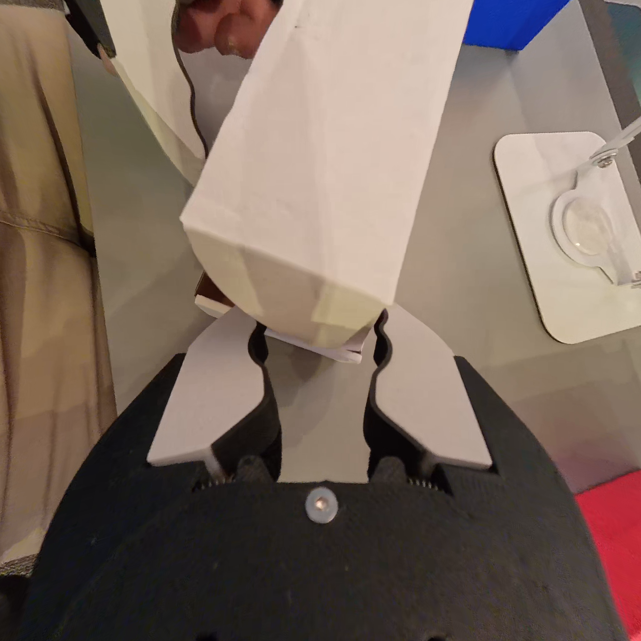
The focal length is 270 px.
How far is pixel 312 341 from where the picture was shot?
9.5 centimetres

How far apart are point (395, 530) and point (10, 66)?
383mm

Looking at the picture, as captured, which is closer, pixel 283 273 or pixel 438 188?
pixel 283 273

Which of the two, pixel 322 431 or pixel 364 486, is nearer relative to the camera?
pixel 364 486

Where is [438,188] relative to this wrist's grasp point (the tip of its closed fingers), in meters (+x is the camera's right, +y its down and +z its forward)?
(0.115, -0.118, 0.120)

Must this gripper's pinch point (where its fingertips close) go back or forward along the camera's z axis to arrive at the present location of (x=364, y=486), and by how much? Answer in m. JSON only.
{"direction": "back", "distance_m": 0.091}

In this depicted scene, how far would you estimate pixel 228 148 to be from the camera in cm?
6.0

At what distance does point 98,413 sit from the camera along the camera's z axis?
19.7 centimetres

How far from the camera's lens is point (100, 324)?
0.213m

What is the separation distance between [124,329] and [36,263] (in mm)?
89

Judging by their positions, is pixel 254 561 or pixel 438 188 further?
pixel 438 188

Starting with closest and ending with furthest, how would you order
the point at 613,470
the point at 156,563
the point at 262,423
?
1. the point at 156,563
2. the point at 262,423
3. the point at 613,470

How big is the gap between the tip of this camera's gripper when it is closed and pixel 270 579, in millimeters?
114

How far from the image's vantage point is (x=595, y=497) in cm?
23.4

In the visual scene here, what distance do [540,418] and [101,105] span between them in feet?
1.486

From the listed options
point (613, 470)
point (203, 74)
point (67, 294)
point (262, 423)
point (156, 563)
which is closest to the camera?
point (156, 563)

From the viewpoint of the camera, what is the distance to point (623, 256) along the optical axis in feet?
0.952

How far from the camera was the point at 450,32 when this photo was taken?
0.077 metres

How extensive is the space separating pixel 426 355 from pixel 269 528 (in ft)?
0.219

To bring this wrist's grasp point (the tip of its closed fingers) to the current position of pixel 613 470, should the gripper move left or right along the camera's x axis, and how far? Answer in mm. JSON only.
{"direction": "right", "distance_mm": 280}

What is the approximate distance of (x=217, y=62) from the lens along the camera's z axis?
9.13 inches

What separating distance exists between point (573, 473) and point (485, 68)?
42.5 cm

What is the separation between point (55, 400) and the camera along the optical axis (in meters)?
0.188

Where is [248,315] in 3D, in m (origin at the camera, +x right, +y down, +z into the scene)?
(-0.029, -0.002, 0.108)

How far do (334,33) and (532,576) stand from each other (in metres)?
0.120

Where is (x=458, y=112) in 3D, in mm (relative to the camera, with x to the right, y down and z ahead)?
(144, -217, 281)

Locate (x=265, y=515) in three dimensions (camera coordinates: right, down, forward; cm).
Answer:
(-1.0, 3.5, 4.8)
